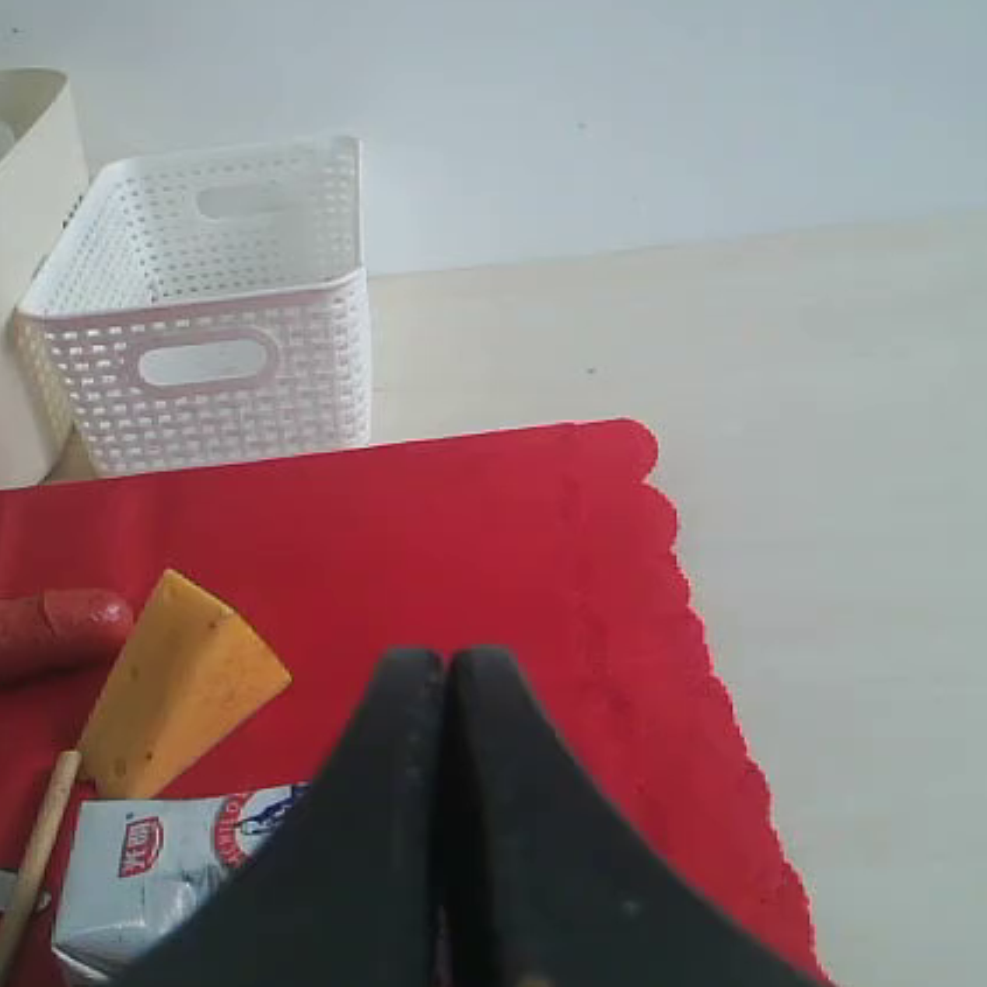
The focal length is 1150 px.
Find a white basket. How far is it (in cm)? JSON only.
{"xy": [197, 316], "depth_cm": 47.1}
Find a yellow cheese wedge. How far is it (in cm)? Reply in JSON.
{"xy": [192, 673], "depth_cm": 36.0}
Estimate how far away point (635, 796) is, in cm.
34.1
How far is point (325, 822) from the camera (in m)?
0.083
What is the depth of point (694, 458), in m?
0.493
